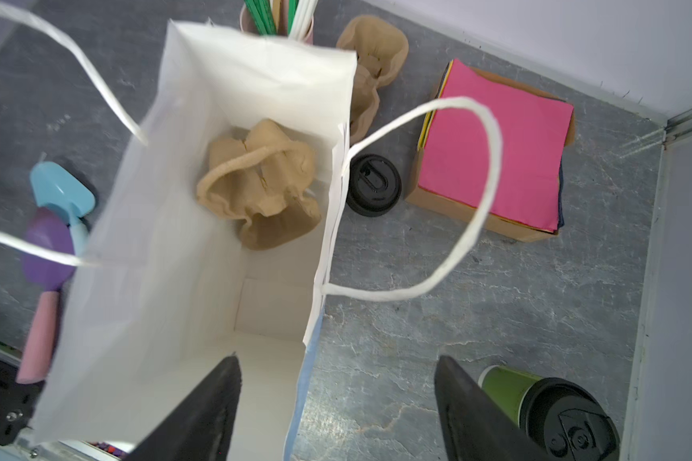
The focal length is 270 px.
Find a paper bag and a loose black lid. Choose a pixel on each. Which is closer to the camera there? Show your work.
Paper bag: pixel (198, 237), depth ≈ 24.0 cm
Loose black lid: pixel (372, 185), depth ≈ 39.5 cm
Depths: 24.0 < 39.5
Closer to the camera: paper bag
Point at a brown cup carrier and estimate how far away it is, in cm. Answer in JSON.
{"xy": [265, 183], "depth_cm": 28.5}
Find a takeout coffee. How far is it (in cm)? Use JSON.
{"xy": [546, 411], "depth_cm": 26.6}
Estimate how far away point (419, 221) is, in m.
0.421
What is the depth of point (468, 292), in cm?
40.4
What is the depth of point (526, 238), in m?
0.407
